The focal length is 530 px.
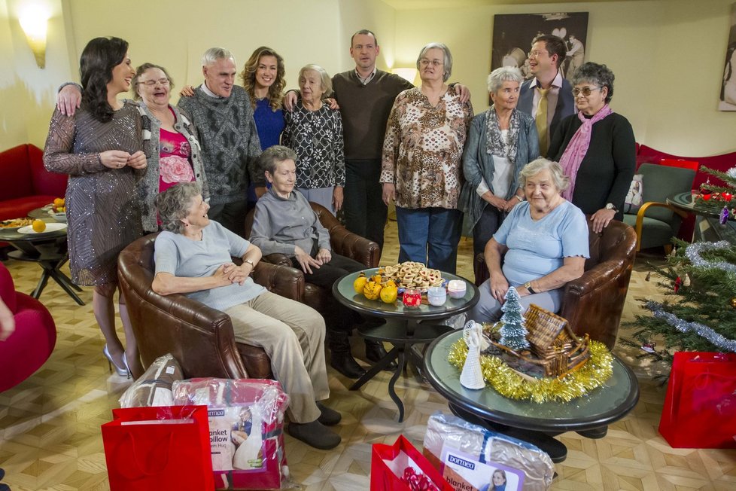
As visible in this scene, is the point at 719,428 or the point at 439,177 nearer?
the point at 719,428

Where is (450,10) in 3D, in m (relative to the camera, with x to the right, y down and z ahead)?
(0.98, -2.80, 6.35)

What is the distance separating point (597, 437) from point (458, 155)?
1.69 meters

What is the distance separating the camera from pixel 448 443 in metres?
1.56

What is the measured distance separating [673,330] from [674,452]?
527mm

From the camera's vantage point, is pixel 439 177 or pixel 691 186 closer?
pixel 439 177

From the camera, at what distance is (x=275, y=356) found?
2127mm

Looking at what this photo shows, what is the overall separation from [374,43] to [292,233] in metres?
1.34

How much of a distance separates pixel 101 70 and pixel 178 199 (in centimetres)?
67

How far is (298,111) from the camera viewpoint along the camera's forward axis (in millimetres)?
3232

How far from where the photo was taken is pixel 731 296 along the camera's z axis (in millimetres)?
2193

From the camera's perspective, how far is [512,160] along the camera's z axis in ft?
9.69

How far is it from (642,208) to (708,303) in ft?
7.87

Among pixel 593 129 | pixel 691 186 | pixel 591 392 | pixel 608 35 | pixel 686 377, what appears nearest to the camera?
pixel 591 392

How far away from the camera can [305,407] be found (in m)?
2.16

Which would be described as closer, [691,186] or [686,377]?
[686,377]

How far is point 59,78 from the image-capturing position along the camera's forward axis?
16.9 feet

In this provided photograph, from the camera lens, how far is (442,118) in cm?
307

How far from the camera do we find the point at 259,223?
2836 millimetres

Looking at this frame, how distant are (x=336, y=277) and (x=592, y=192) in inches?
55.9

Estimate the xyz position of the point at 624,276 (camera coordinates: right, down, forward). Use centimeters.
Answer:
(124, 15, 257)

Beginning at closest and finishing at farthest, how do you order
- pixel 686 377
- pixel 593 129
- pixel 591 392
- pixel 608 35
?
pixel 591 392 → pixel 686 377 → pixel 593 129 → pixel 608 35

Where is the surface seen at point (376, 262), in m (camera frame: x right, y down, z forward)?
(0.05, 0.10, 3.06)
